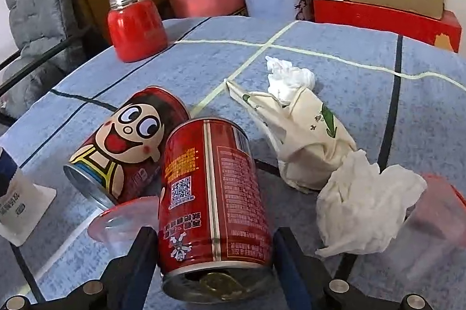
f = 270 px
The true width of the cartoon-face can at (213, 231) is 0.046 m.
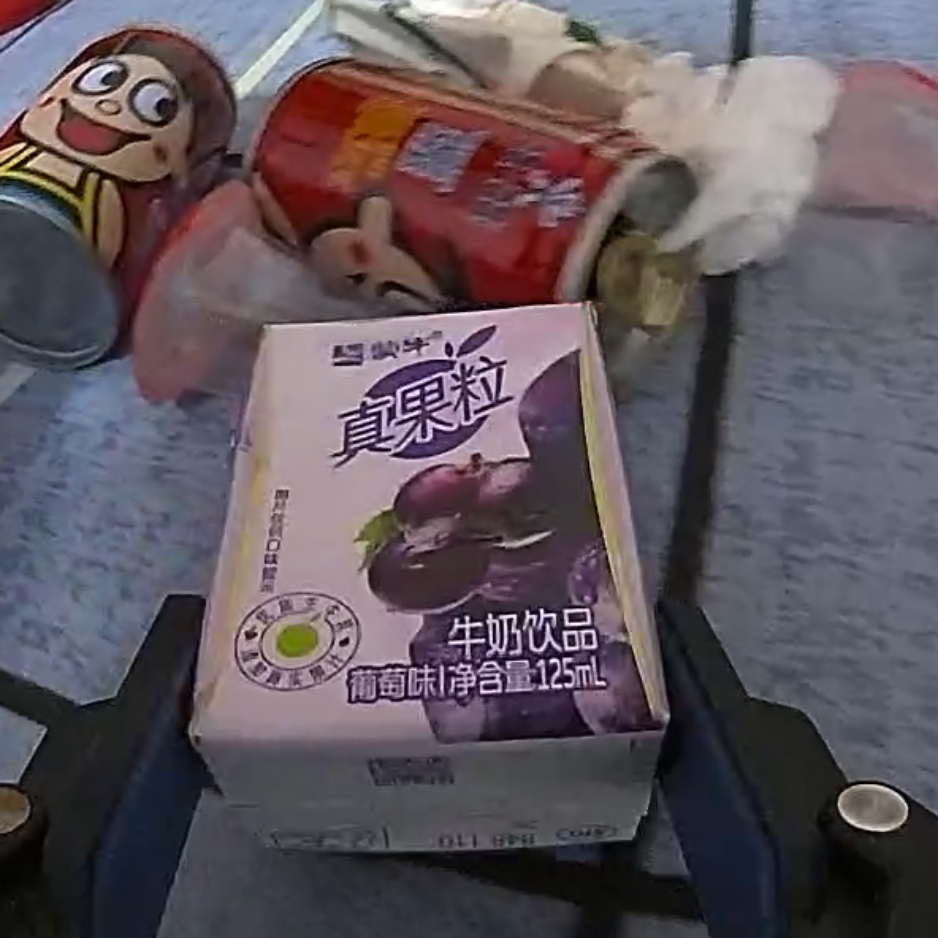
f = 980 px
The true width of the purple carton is 0.049 m.
